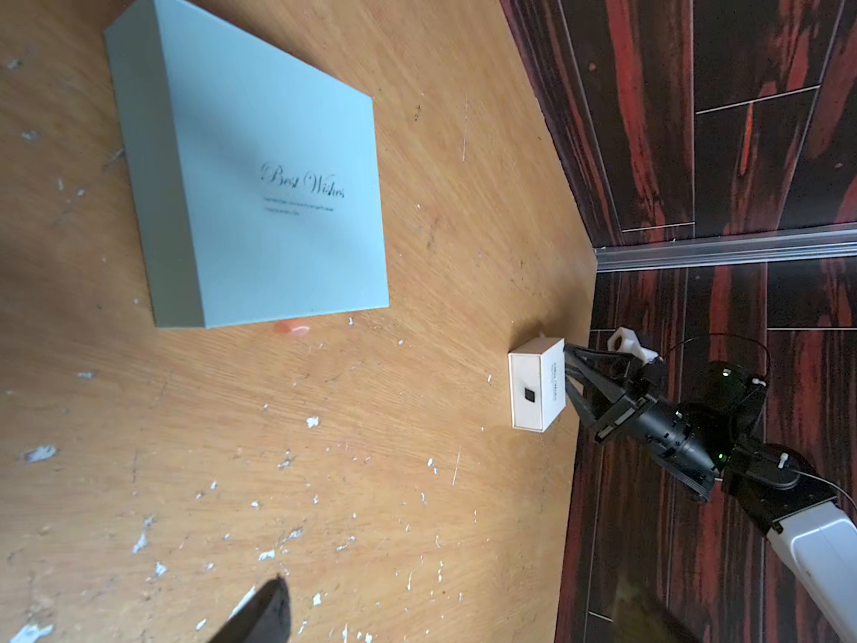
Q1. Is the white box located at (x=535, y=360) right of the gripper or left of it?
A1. Easy: right.

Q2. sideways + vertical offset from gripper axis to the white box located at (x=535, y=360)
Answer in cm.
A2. It's 10.4cm right and 10.3cm down in the gripper's frame.

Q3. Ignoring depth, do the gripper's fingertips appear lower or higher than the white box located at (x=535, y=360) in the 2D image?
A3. The gripper's fingertips are lower in the 2D image.

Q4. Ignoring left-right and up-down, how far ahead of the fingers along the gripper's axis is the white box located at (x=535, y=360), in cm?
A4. Close to 32.3cm.

